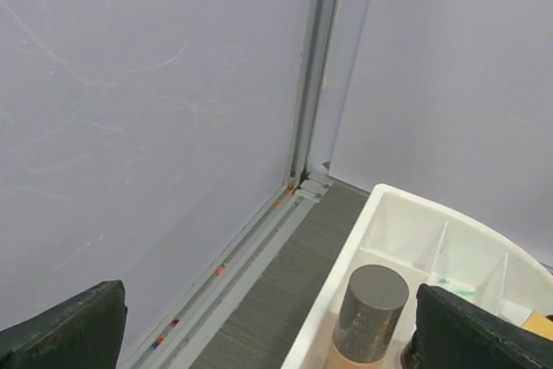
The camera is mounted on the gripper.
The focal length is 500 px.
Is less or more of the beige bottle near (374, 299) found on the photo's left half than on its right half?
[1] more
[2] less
2
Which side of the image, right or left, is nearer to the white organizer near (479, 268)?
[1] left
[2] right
2
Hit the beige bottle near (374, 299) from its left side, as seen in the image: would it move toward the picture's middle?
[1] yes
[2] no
2
